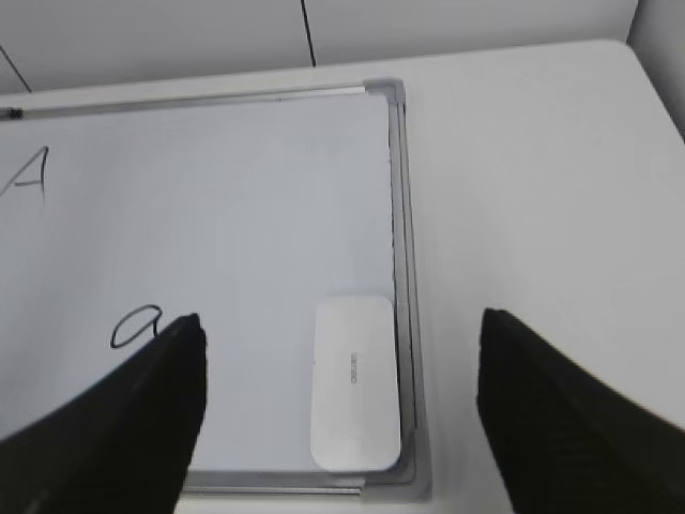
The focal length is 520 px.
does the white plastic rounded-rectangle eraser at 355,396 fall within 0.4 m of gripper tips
Yes.
